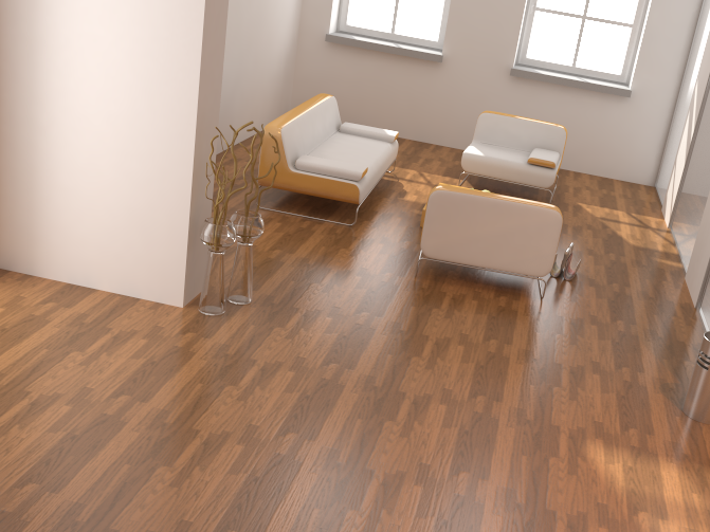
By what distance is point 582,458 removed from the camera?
4.38m

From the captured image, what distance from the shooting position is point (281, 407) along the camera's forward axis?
14.7 ft

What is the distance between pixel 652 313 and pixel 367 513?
3458 millimetres

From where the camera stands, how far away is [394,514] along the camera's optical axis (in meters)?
3.76

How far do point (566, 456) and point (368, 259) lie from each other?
2.66m

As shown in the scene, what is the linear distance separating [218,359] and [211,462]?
999 mm

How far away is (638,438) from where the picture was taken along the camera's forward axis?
465 cm

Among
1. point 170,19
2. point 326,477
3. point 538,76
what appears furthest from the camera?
point 538,76

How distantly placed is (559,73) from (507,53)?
0.67 m

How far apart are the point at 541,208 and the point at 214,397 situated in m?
2.73

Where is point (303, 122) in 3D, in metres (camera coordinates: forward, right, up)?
(7.88, -0.42, 1.19)

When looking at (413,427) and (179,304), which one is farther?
(179,304)

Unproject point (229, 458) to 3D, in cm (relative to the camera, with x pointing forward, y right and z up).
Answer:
(400, -53, -82)

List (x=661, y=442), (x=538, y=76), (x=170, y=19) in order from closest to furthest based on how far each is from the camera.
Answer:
1. (x=661, y=442)
2. (x=170, y=19)
3. (x=538, y=76)

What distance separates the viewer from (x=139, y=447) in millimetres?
3990

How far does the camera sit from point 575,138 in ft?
34.4

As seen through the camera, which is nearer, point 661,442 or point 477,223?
point 661,442

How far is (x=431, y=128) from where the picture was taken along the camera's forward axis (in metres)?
10.8

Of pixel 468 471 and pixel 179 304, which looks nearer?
pixel 468 471

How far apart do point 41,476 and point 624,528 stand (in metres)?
2.38

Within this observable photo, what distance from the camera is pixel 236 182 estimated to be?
8.13m

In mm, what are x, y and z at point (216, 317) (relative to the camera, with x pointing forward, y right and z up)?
(5376, -783, -296)

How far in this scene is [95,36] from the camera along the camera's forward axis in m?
5.08
